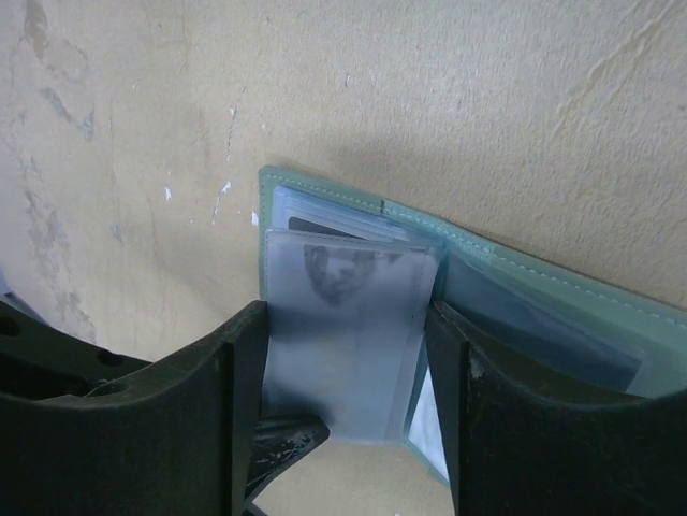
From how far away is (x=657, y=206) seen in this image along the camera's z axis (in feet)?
0.340

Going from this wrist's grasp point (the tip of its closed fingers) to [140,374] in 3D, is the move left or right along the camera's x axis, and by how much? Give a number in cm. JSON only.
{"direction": "left", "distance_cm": 4.1}

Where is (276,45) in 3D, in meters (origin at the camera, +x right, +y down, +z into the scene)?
(-0.028, -0.082, 0.157)

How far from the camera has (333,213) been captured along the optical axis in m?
0.156

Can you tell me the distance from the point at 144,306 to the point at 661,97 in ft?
1.032

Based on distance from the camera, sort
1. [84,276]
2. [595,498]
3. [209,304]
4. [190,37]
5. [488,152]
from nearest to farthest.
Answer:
1. [595,498]
2. [488,152]
3. [190,37]
4. [209,304]
5. [84,276]

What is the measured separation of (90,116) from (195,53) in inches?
4.72

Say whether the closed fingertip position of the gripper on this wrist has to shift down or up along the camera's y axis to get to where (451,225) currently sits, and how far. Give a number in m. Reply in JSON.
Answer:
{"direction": "up", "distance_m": 0.028}

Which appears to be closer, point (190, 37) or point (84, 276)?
point (190, 37)

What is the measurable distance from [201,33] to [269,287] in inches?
4.66

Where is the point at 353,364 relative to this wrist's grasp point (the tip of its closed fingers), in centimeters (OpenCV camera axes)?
(0.2, 2.1, 0.4)

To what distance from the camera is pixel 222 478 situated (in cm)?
9.6

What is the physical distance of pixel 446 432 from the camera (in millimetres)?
123

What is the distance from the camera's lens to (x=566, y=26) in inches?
4.04

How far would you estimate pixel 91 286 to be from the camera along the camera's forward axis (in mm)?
359

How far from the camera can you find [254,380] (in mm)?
126

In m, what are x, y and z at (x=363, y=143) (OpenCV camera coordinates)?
(0.004, -0.042, 0.149)

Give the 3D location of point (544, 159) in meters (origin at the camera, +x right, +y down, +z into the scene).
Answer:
(0.054, -0.029, 0.116)

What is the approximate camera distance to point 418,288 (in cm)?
13.8

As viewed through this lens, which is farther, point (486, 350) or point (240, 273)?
point (240, 273)

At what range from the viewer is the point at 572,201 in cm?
11.5

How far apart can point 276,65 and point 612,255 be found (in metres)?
0.132

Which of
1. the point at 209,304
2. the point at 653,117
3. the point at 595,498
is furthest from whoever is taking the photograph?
the point at 209,304

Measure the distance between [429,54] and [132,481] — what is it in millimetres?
126

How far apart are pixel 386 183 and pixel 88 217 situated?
26.6cm

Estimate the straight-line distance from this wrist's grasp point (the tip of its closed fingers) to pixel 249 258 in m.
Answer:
0.081

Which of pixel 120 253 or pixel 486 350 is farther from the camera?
pixel 120 253
